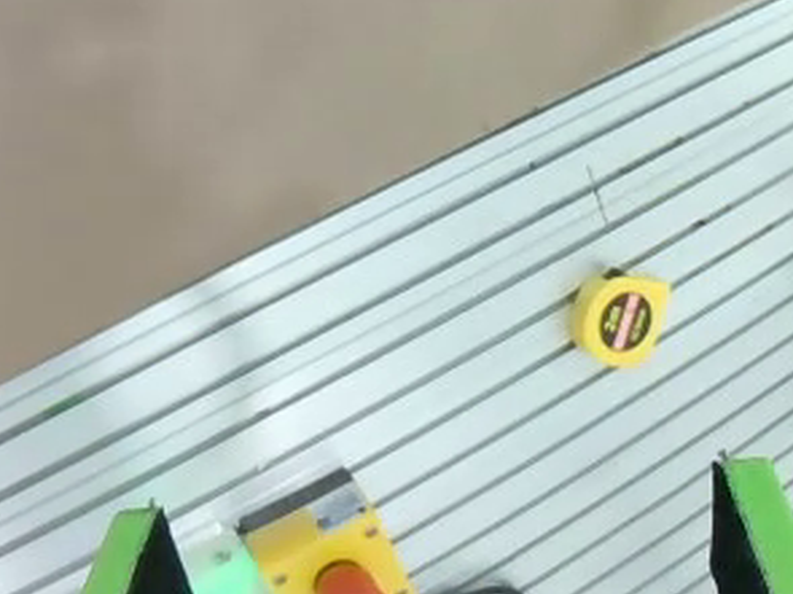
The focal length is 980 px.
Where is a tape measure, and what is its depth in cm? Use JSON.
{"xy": [619, 310], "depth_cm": 60.6}
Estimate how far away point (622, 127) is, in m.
0.61
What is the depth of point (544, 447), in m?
0.63
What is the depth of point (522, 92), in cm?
42.1
